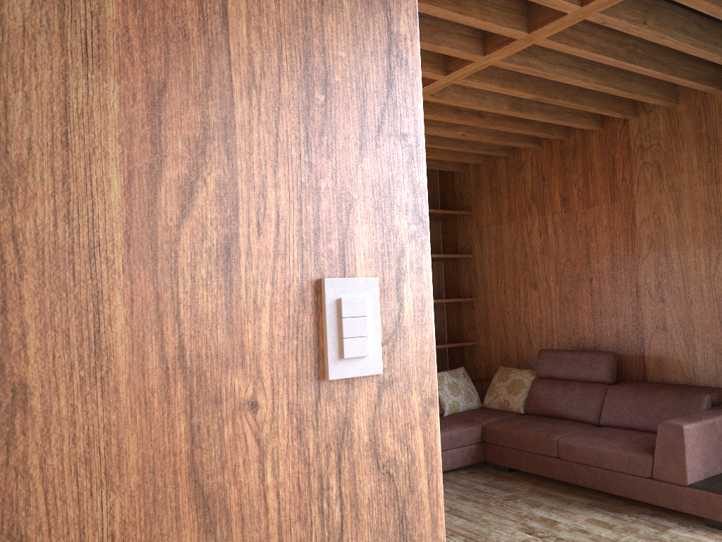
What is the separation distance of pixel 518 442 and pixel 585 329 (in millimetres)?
1044

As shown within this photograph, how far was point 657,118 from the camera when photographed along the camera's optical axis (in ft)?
13.2

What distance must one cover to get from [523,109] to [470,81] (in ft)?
2.50

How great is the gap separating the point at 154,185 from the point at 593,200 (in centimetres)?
420

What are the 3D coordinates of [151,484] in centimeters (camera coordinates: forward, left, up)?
(65, 23, -22)

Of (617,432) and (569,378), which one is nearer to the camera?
(617,432)

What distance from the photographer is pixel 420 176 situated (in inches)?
34.3

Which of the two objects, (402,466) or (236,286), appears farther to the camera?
(402,466)

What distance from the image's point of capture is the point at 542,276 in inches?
190

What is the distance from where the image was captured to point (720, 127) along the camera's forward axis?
3.69m

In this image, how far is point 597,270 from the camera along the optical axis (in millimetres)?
4411

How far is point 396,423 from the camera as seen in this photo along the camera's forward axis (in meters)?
0.82

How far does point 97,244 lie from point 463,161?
4776 mm

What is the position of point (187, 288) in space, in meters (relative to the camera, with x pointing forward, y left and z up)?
(0.68, 0.20, -0.02)

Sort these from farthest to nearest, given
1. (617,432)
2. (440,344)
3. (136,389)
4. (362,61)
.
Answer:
(440,344) → (617,432) → (362,61) → (136,389)

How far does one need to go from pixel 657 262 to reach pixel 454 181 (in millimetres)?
2108

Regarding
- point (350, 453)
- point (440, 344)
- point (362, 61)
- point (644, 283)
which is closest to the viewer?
point (350, 453)

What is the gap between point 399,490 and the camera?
0.82 m

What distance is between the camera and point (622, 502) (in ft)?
11.2

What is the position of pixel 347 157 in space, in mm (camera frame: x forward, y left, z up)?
(806, 31, 151)

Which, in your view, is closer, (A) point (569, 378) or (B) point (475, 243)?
(A) point (569, 378)

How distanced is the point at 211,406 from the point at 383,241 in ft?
1.00

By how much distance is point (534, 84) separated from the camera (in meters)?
3.59
